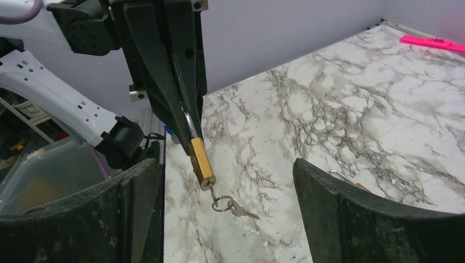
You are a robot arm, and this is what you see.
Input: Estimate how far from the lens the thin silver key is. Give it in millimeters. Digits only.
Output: 413
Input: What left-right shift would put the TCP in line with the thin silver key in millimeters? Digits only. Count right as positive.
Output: +16
